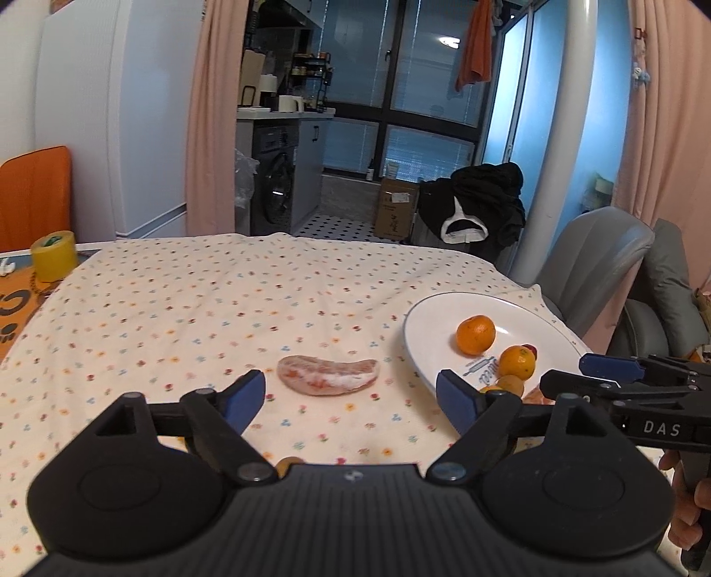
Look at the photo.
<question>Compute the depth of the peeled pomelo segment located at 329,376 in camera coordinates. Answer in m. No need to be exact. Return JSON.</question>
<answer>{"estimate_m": 0.26}</answer>
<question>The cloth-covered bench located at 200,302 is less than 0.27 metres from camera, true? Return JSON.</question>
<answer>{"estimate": false}</answer>
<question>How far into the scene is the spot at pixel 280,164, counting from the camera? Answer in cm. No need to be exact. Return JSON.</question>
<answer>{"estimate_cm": 177}</answer>
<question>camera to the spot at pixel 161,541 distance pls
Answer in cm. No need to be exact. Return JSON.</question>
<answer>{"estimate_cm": 4}</answer>
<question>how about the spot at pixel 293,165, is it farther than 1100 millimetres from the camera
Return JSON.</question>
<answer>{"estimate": true}</answer>
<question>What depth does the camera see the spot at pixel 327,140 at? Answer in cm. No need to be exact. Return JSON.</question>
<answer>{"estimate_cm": 265}</answer>
